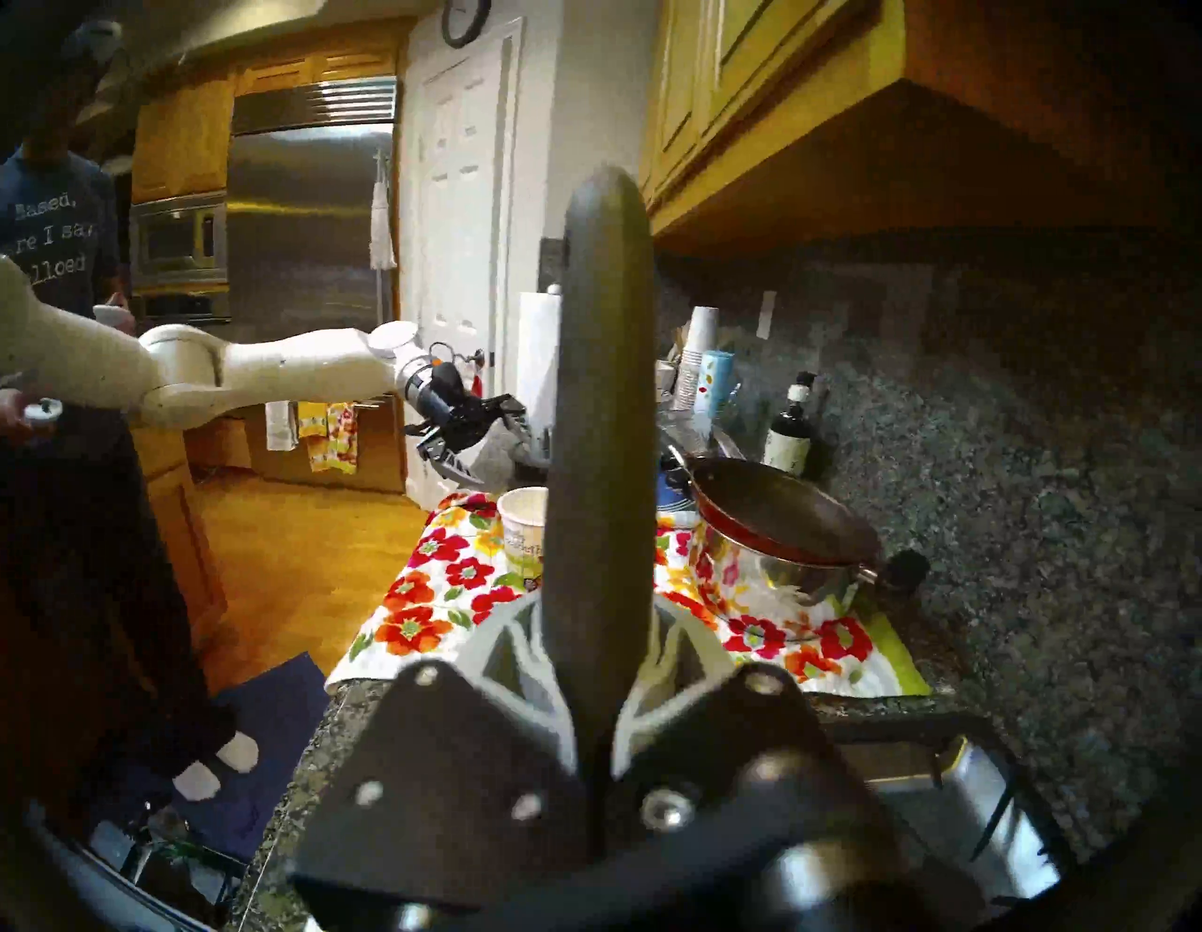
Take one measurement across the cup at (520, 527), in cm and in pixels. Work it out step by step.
Actual size ≈ 9.5 cm
Edges: (517, 572), (523, 487)
Apparent size = sqrt((523 - 517)^2 + (572 - 487)^2) = 85 px
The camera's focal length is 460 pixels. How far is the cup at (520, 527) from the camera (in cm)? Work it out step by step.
Distance = focal length * actual size / apparent size = 460 * 9.5 / 85 = 51.4 cm
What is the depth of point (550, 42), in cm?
123.0
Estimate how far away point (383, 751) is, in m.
0.061
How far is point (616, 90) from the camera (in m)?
1.285
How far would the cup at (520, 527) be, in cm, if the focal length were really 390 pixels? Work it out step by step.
Distance = focal length * actual size / apparent size = 390 * 9.5 / 85 = 43.6 cm
